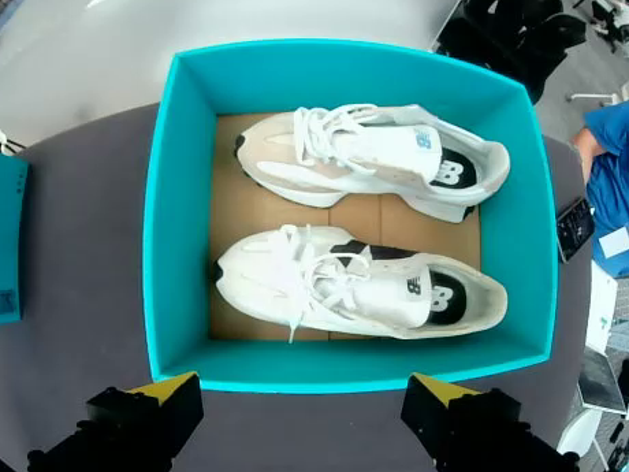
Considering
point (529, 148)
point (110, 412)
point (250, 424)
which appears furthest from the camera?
point (250, 424)

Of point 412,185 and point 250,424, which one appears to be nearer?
point 412,185

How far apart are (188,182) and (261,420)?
11.85 inches

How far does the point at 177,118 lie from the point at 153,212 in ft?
0.311

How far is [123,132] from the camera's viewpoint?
346 mm

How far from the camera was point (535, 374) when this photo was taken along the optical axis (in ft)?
1.095

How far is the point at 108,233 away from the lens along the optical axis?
12.96 inches

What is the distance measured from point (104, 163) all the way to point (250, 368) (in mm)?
366

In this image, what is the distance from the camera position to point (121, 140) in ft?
1.131

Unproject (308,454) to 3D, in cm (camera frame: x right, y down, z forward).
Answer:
(-0.6, 29.3, 30.8)

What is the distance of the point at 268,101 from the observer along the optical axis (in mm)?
322

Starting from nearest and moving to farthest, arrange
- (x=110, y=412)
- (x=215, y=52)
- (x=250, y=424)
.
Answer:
1. (x=110, y=412)
2. (x=215, y=52)
3. (x=250, y=424)

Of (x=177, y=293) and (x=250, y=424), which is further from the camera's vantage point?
(x=250, y=424)

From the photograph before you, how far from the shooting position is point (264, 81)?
27.8 cm

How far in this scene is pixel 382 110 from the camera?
24.9 centimetres

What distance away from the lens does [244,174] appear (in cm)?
34.0

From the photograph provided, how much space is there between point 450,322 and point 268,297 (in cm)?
18.7

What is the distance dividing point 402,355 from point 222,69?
1.102 feet

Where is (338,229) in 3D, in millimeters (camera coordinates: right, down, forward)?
(24, -7, 293)

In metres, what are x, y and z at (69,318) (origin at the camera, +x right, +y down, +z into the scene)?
(-0.380, 0.112, 0.311)

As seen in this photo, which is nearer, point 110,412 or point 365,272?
point 110,412

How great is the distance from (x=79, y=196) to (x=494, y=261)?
1.947 ft

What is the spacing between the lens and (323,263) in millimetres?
251
